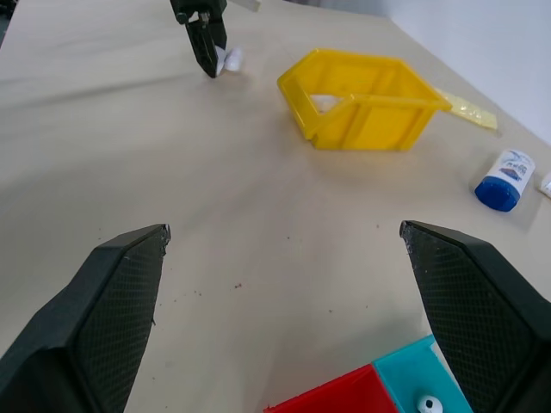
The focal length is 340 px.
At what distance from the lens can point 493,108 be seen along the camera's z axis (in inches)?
25.65

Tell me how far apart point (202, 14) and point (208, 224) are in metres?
0.270

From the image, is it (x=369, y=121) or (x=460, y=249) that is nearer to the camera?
(x=460, y=249)

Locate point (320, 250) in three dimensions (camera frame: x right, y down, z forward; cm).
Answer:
(4.7, 4.2, 32.1)

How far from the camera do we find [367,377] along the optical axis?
0.702 feet

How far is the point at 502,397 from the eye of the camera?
2.44 inches

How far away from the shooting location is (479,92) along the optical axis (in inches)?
27.34

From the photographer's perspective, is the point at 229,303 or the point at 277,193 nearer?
the point at 229,303

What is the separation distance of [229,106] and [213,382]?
1.136 feet

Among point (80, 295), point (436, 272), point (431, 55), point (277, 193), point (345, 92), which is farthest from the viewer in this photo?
point (431, 55)

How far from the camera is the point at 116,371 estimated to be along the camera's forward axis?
6.6 cm

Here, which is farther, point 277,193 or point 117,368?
point 277,193

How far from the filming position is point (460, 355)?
7.3 centimetres

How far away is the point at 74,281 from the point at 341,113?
0.353 m

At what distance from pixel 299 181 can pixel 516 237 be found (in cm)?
26.9

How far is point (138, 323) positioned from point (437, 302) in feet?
0.235

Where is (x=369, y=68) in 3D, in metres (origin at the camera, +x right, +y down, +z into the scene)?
(0.138, -0.193, 0.475)

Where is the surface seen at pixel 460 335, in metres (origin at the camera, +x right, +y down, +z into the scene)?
(0.041, 0.028, 0.073)

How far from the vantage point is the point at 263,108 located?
18.58 inches

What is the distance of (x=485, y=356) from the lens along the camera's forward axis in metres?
0.066

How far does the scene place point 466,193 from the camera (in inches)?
17.37

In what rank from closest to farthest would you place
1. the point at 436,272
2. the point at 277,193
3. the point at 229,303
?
the point at 436,272 → the point at 229,303 → the point at 277,193

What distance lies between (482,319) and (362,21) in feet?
3.091
